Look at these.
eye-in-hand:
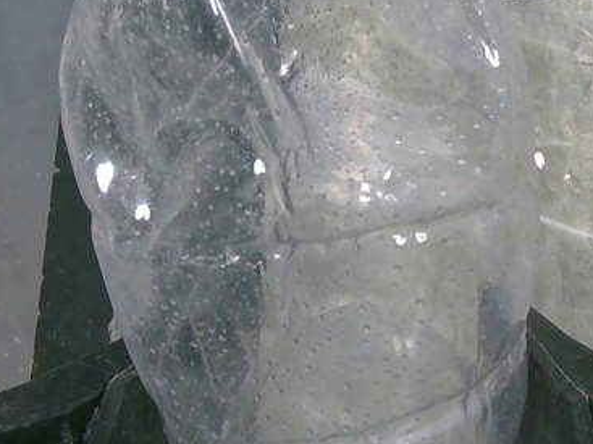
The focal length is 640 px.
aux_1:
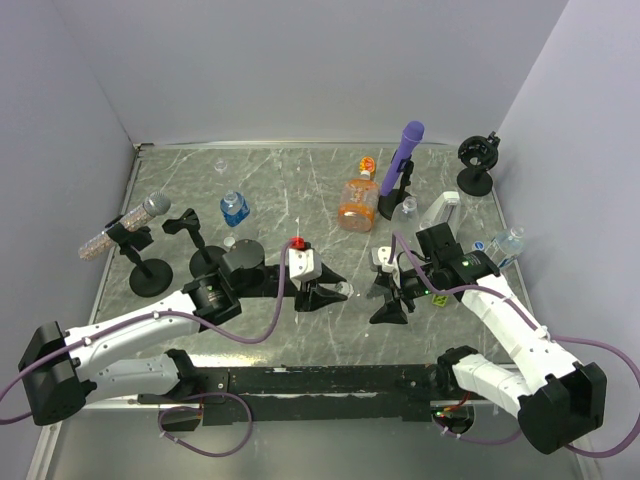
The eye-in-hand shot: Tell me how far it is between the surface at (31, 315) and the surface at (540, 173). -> roughly 0.266 m
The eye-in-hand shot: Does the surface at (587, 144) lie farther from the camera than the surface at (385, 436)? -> yep
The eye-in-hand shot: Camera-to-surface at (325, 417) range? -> roughly 0.070 m
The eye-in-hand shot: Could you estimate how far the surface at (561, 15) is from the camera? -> roughly 0.298 m
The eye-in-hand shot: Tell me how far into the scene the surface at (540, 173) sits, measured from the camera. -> roughly 0.288 m
